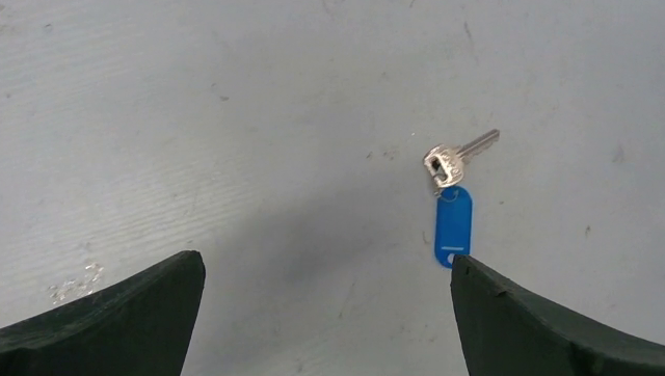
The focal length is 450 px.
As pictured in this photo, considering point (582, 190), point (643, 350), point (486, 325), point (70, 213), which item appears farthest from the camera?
point (582, 190)

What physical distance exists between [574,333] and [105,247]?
219 mm

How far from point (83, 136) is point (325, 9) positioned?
0.148 m

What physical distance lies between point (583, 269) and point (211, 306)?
229 mm

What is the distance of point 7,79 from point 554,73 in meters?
0.310

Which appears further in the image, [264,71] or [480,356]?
[264,71]

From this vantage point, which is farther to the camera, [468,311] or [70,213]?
[70,213]

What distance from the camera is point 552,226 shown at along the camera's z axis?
0.913 ft

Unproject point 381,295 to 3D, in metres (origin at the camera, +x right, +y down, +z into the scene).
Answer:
(0.028, 0.062, 0.254)

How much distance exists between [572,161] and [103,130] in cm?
27.6

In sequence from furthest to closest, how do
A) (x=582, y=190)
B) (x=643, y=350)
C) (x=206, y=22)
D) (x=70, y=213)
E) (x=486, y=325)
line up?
(x=582, y=190) > (x=206, y=22) > (x=70, y=213) > (x=486, y=325) > (x=643, y=350)

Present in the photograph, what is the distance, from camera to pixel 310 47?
0.258m

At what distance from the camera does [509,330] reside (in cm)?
9.5

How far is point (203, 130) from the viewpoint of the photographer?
24.3cm

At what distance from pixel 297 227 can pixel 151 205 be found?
0.254 feet

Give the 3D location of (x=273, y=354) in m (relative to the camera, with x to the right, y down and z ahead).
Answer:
(-0.032, 0.091, 0.240)

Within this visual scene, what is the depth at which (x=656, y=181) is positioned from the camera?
0.296 meters

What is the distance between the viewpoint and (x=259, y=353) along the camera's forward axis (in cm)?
23.9

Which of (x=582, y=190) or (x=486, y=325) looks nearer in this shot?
(x=486, y=325)

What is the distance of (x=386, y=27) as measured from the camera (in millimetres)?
268

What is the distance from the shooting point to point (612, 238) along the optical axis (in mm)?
286

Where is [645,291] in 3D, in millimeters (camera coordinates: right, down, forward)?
(208, 68, 288)

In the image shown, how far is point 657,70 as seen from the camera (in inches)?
11.93
